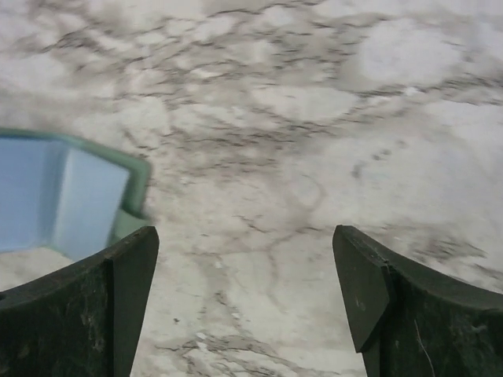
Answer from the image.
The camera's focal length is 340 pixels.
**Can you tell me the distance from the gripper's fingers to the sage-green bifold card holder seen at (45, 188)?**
Roughly 21.0 cm.

